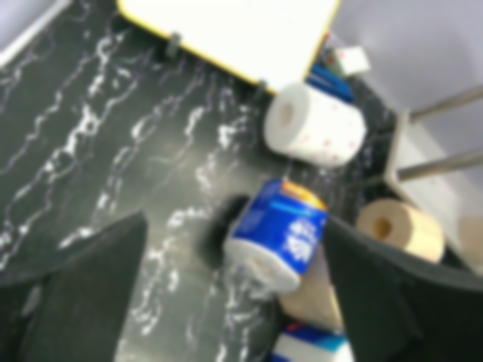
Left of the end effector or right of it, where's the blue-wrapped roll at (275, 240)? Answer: Confirmed: right.
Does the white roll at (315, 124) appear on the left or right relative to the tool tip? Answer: I'm going with right.
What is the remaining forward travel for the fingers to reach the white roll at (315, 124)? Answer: 243 mm forward.
